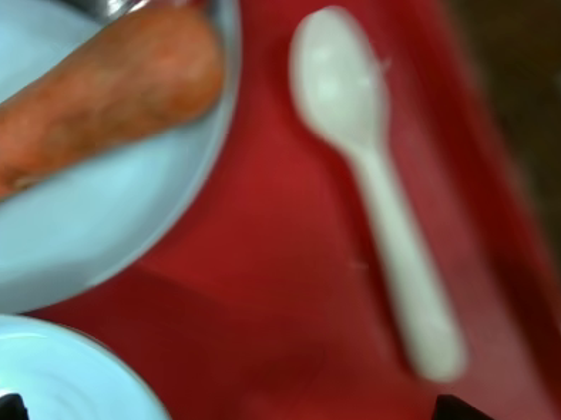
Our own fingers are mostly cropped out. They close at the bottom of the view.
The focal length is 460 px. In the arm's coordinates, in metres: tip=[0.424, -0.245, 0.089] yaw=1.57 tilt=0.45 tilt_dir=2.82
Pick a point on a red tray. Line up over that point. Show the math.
Red tray: pixel (247, 319)
Where the gripper would land: (197, 332)
Offset right in the picture ≈ 0.020 m
Offset up in the picture ≈ 0.005 m
Picture right, in the arm's axes = (cos(yaw), sin(yaw)) = (cos(1.57), sin(1.57)) = (0.001, 1.000)
Picture up, in the arm's axes = (-sin(yaw), cos(yaw)) = (-1.000, 0.001)
Move = offset right * picture right + offset up * picture up = 0.020 * (0.001, 1.000) + 0.005 * (-1.000, 0.001) = (-0.005, 0.020) m
Target = tip + move = (0.424, -0.245) + (-0.005, 0.020) = (0.419, -0.225) m
Length of the move = sqrt((-0.005)^2 + 0.020^2) = 0.021 m
Lined up to begin with (within 0.02 m)? 0.021 >= 0.02, so no
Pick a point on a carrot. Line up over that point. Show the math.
Carrot: pixel (135, 83)
Where the gripper would land: (197, 332)
Offset right in the picture ≈ -0.022 m
Offset up in the picture ≈ 0.083 m
Picture right, in the arm's axes = (cos(yaw), sin(yaw)) = (cos(1.57), sin(1.57)) = (0.001, 1.000)
Picture up, in the arm's axes = (-sin(yaw), cos(yaw)) = (-1.000, 0.001)
Move = offset right * picture right + offset up * picture up = -0.022 * (0.001, 1.000) + 0.083 * (-1.000, 0.001) = (-0.083, -0.022) m
Target = tip + move = (0.424, -0.245) + (-0.083, -0.022) = (0.341, -0.267) m
Length of the move = sqrt((-0.083)^2 + (-0.022)^2) = 0.086 m
Lined up to begin with (within 0.02 m)? 0.086 >= 0.02, so no
